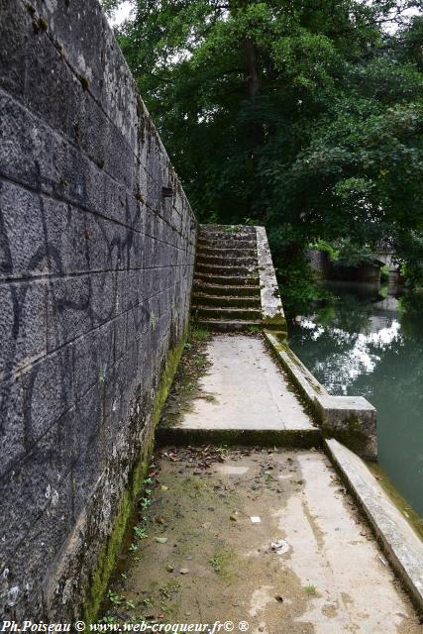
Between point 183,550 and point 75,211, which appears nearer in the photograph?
point 75,211

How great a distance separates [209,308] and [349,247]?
1803 centimetres

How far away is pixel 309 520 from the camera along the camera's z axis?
284 cm

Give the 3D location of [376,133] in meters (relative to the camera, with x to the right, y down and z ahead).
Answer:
(3.69, -4.10, 9.98)

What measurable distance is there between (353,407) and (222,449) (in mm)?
1207

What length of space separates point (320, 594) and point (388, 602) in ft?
1.06

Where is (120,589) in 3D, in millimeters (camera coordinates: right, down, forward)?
(-451, 1352, 2219)

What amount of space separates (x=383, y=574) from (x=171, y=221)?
376 cm

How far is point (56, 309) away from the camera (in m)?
1.51

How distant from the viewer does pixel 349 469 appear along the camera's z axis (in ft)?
11.0

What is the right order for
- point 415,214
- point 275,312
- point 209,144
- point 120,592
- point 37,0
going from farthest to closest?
point 209,144, point 415,214, point 275,312, point 120,592, point 37,0

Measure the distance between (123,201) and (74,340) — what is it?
1045 mm

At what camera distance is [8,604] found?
1.18m

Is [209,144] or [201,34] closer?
[201,34]

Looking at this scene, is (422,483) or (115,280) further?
(422,483)

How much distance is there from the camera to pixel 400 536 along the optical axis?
258 cm

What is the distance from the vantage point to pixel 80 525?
72.0 inches

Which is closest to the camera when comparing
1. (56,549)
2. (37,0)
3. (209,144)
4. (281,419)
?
(37,0)

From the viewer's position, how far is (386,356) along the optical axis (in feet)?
37.6

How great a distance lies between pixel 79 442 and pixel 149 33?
14946 millimetres

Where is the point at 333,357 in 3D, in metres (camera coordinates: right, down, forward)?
(3.05, 1.00, 11.21)

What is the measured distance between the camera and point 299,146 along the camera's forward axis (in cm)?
1234

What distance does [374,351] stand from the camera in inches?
477
